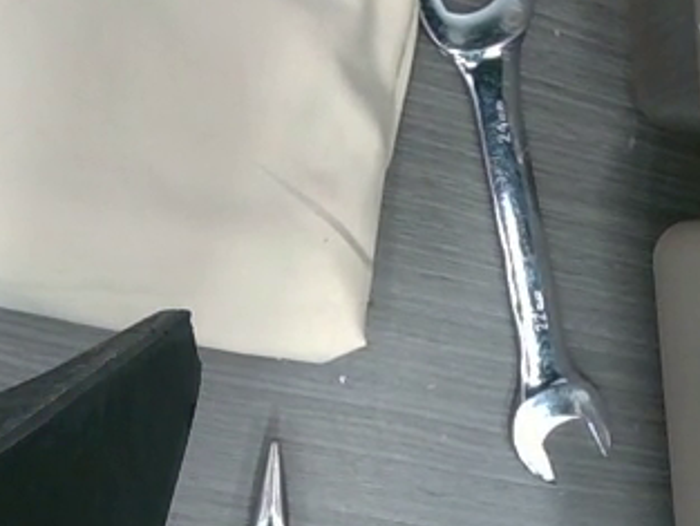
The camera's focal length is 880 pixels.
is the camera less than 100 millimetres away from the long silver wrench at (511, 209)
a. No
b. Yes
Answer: a
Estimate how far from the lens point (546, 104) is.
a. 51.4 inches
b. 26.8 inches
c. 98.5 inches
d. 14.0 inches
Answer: d
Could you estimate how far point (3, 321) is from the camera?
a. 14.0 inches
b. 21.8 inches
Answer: a
